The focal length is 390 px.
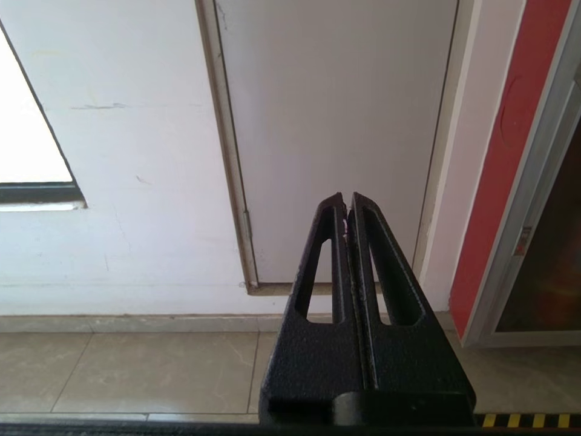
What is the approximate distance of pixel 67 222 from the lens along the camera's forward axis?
124.8cm

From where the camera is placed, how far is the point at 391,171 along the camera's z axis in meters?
1.060

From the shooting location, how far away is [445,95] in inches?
36.43

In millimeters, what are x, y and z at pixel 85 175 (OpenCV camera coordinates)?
(-570, -119, 1131)

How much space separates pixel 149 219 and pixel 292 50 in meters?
0.654

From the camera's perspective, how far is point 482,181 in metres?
0.981

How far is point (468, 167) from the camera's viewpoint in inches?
38.77

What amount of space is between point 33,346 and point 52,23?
1190mm

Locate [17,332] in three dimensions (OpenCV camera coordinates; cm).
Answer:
(-105.3, 44.5, 156.4)

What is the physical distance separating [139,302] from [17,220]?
46.2 centimetres

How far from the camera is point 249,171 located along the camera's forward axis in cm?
110.2

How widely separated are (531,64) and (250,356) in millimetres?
1173

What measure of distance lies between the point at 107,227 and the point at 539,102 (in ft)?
3.901

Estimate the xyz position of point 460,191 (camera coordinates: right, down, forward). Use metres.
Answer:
(0.459, -0.070, 1.031)

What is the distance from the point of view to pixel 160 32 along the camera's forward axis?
87.7cm

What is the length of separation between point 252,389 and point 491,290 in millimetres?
791

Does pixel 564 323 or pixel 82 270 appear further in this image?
pixel 82 270

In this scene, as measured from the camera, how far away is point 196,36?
87.1 cm

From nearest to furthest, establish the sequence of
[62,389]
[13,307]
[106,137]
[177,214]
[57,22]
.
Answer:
1. [57,22]
2. [106,137]
3. [177,214]
4. [62,389]
5. [13,307]

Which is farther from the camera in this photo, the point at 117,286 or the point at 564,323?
the point at 117,286

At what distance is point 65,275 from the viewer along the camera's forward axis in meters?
1.396

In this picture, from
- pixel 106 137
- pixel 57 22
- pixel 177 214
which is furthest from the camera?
pixel 177 214

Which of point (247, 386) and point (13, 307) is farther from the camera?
point (13, 307)
